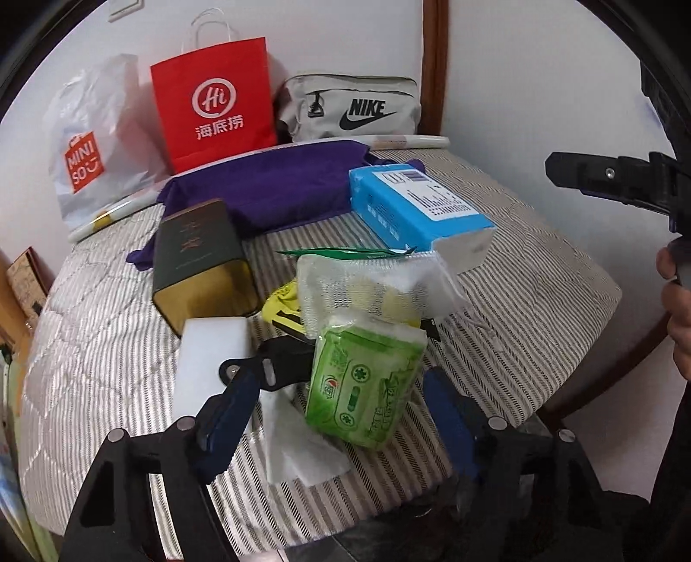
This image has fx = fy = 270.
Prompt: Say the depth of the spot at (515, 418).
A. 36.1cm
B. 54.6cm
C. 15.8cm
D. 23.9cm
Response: C.

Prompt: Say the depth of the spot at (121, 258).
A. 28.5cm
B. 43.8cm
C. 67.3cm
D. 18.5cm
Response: A.

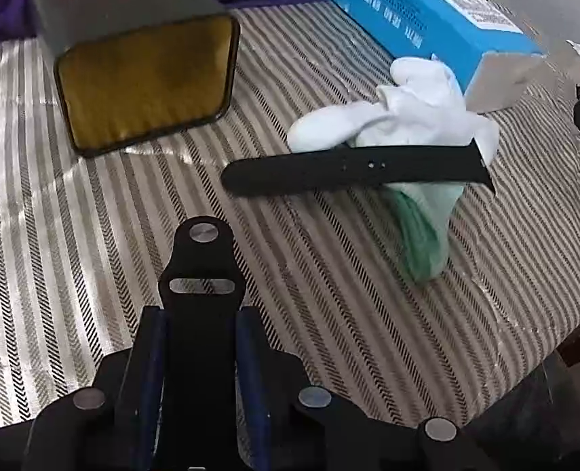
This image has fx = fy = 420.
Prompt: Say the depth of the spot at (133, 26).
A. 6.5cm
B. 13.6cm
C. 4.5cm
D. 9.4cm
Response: B.

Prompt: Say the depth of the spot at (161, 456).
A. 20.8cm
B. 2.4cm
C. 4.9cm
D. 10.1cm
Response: D.

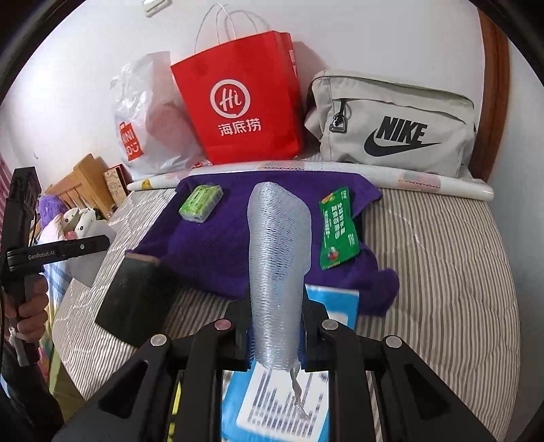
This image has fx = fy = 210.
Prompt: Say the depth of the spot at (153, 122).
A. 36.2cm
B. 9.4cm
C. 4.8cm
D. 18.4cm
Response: A.

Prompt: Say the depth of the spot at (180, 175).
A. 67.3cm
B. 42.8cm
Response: B.

